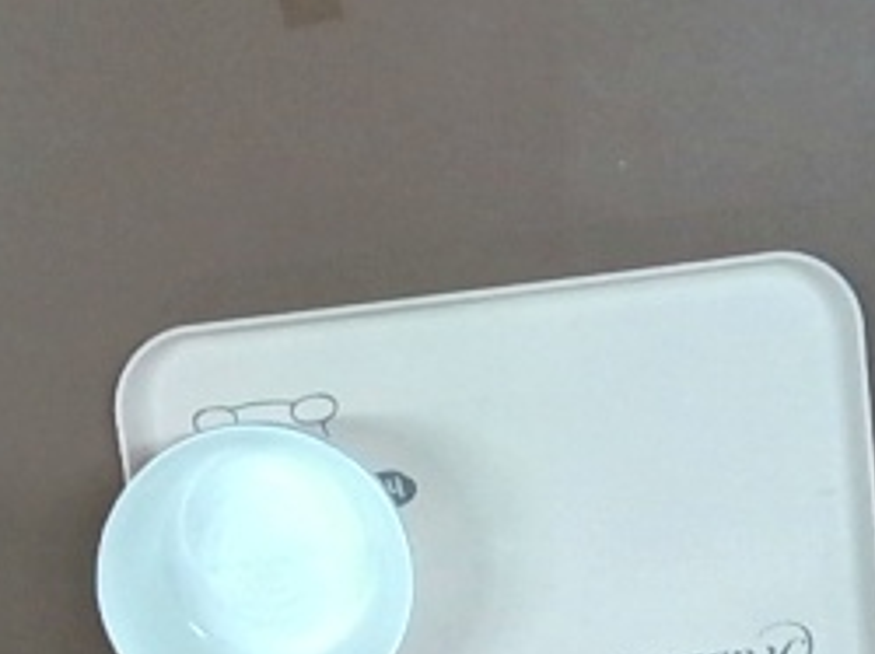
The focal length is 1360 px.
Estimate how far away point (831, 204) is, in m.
0.551
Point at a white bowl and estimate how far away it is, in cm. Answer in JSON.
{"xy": [253, 578], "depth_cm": 55.1}
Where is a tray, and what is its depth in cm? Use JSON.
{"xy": [628, 473], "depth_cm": 56.2}
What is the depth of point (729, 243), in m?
0.553
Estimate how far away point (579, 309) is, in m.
0.554
